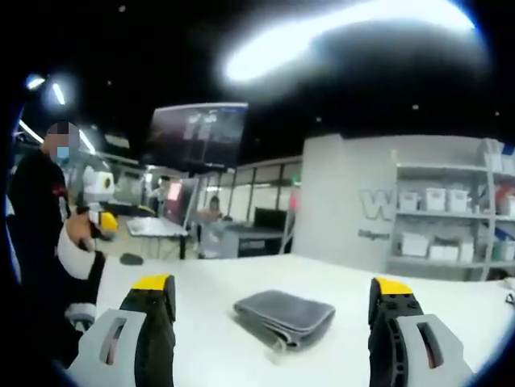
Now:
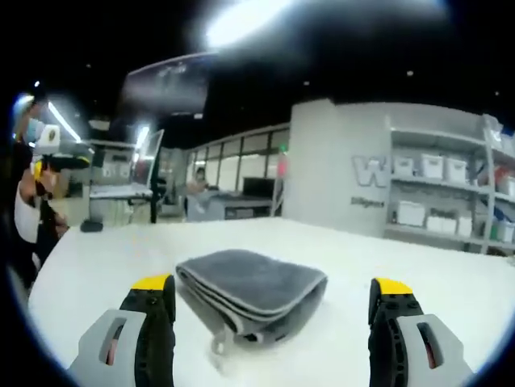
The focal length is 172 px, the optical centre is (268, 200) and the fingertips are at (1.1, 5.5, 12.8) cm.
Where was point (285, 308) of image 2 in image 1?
[311, 327]
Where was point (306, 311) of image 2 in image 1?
[322, 331]
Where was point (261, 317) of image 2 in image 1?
[298, 332]
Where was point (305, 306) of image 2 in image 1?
[322, 327]
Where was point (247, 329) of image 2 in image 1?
[292, 339]
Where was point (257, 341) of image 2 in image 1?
[296, 347]
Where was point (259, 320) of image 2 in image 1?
[297, 333]
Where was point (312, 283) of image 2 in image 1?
[326, 313]
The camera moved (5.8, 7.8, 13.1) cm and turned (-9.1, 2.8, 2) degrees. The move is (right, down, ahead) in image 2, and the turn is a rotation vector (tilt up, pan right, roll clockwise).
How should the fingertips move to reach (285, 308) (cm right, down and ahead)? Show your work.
In image 1: (311, 327)
Lens distortion: too large to triangulate
Depth ≈ 15.4 cm
Right of the camera ≈ 1.7 cm
Down from the camera ≈ 11.3 cm
Offset = (right, down, depth) − fingertips = (1.7, 11.3, 15.4) − (1.1, 5.5, 12.8) = (0.6, 5.8, 2.6) cm
Is that point where the fingertips would close? no
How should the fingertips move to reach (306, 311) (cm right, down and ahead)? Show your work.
In image 1: (322, 331)
Lens distortion: too large to triangulate
Depth ≈ 20.3 cm
Right of the camera ≈ 5.3 cm
Down from the camera ≈ 15.7 cm
Offset = (right, down, depth) − fingertips = (5.3, 15.7, 20.3) − (1.1, 5.5, 12.8) = (4.2, 10.2, 7.5) cm
Is that point where the fingertips would close? no
